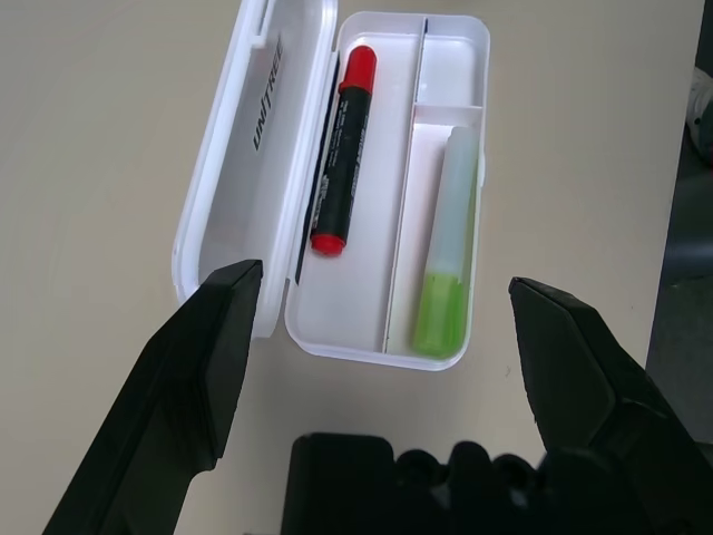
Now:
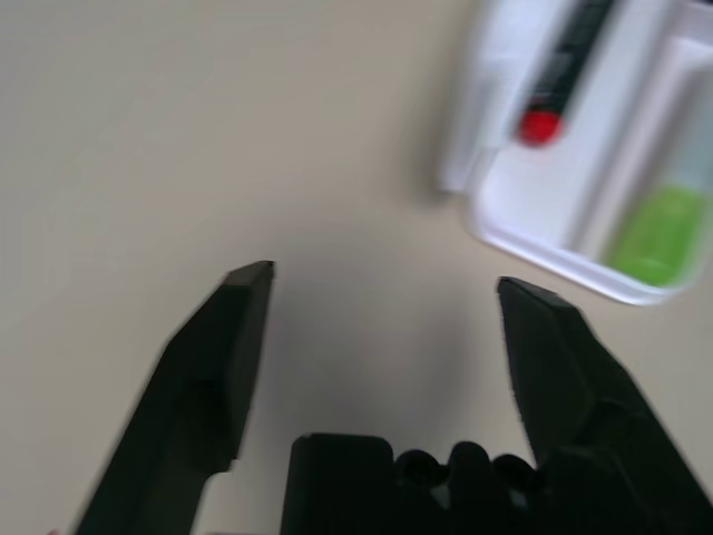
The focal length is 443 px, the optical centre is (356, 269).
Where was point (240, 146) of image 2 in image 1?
[90, 331]
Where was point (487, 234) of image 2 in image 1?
[312, 351]
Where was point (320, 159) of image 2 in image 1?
[162, 324]
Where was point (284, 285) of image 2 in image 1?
hidden
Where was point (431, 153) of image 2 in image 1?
hidden
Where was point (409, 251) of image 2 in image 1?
[255, 384]
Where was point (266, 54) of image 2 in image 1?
[95, 238]
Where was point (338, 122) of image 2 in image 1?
[169, 285]
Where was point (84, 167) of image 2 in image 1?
out of view
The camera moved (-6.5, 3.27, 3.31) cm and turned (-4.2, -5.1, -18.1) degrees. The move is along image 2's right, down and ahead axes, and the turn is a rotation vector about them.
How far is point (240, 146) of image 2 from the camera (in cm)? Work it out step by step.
Same point in image 1: (90, 331)
Lens distortion: small
Without the rotation = (90, 331) rotated by (4.2, 5.1, 18.1) degrees = (140, 221)
Shift in x = 140 - 240 = -100 px
Pixels from centre = 140 - 356 = -216 px
Depth = (focal length · move right - pixels from centre · move ahead) / shift = (443 · (-6.5) - (-216) · 3.31) / (-100) = (-2879.5 - (-714.96)) / (-100) = -2164.54 / (-100) = 21.6 cm
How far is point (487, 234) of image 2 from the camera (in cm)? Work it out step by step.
Same point in image 1: (312, 351)
Lens distortion: small
Without the rotation = (312, 351) rotated by (4.2, 5.1, 18.1) degrees = (333, 307)
Shift in x = 333 - 487 = -154 px
Pixels from centre = 333 - 356 = -23 px
Depth = (focal length · move right - pixels from centre · move ahead) / shift = (443 · (-6.5) - (-23) · 3.31) / (-154) = (-2879.5 - (-76.13)) / (-154) = -2803.37 / (-154) = 18.2 cm
